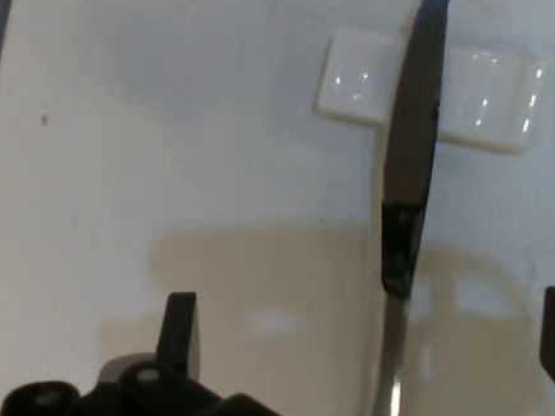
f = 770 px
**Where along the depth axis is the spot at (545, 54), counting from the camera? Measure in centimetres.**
28.6

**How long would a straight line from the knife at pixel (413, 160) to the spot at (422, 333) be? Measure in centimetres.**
6.5

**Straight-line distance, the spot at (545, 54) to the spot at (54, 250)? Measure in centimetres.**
20.8

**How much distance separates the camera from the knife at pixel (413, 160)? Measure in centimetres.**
28.5

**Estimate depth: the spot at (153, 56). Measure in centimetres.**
31.6

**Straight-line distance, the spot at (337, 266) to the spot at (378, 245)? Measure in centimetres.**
1.8

